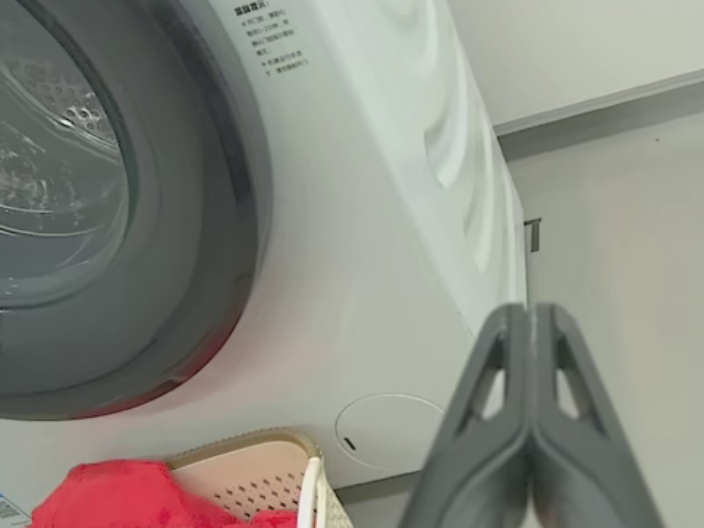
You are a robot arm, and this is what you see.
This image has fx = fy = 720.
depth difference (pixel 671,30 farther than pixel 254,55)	52 cm
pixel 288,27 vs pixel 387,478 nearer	pixel 288,27
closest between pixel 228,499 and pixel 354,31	pixel 354,31
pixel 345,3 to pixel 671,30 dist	70 cm
